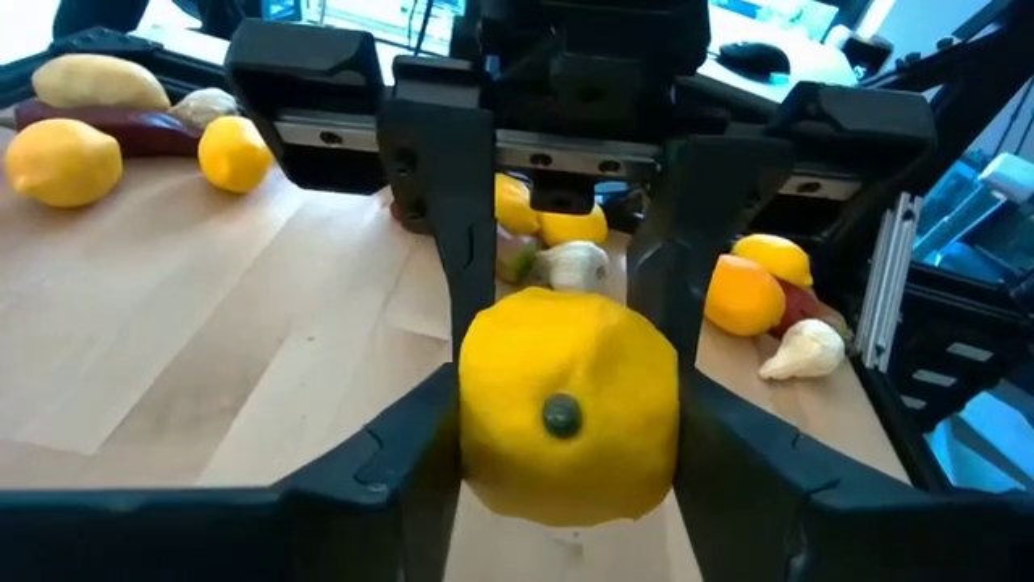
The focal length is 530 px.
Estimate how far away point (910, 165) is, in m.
0.135
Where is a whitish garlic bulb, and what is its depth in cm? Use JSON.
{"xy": [210, 104], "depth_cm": 42.1}
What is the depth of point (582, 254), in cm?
38.2
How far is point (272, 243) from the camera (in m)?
0.370
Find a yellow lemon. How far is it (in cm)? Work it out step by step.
Pixel: (235, 156)
Endpoints: (211, 121), (251, 188)
Size in the image = sqrt((251 - 211)**2 + (188 - 121)**2) = 78 px
True size ~ 5.5 cm
Distance = focal length * true size / size in the image = 530 * 5.5 / 78 = 37.4 cm
